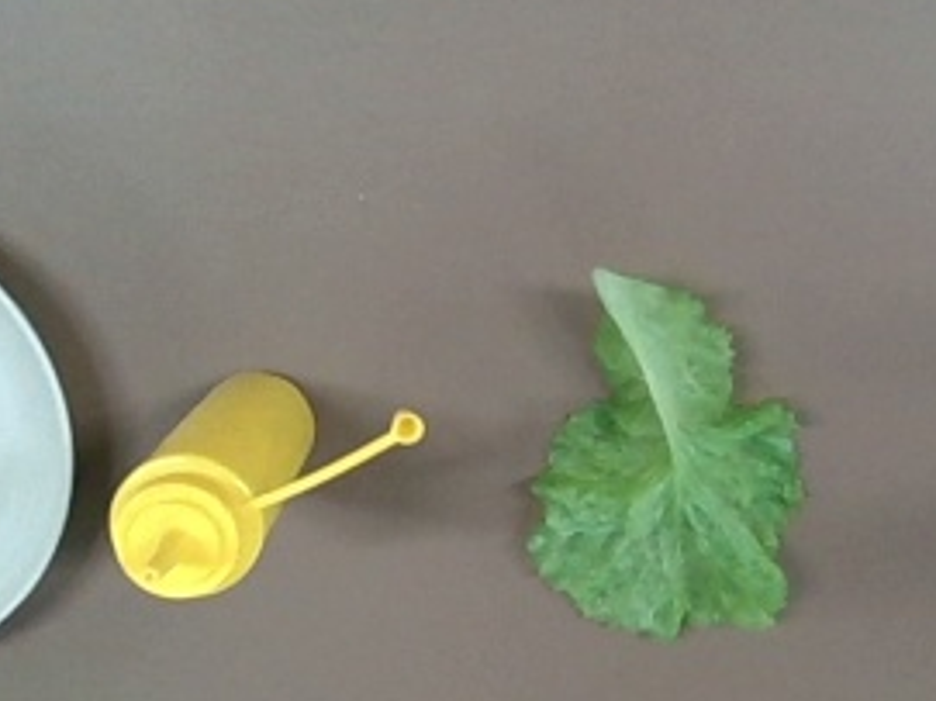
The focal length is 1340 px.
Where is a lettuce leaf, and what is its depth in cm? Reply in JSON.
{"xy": [668, 474], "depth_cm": 54.8}
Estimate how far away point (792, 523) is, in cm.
57.9
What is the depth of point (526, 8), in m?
0.52
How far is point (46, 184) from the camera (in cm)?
52.7
